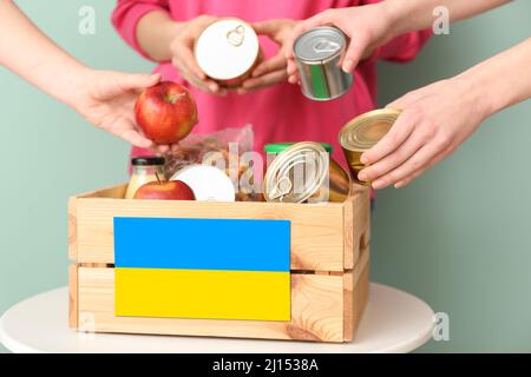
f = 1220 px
What is the direct line distance between the wooden crate at [309, 265] and the red apple at [165, 112]? Measure in feet. A rough figure will do.
Answer:
1ft
So which is larger, the wooden crate or else the jar lid at [286, 145]?
Answer:
the wooden crate
